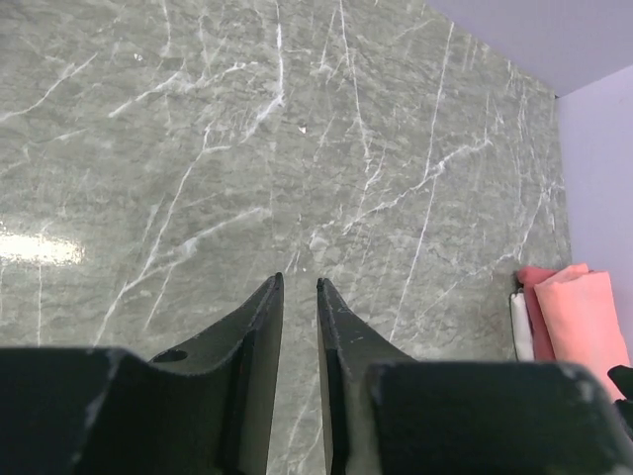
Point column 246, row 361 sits 75 mm from the camera.
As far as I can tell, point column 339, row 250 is 440 mm from the camera.
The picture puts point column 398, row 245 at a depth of 490 mm.
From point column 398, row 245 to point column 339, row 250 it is 92 mm.
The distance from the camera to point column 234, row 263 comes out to 371 mm.
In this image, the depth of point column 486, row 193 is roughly 612 mm.
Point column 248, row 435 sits 75 mm from the camera.
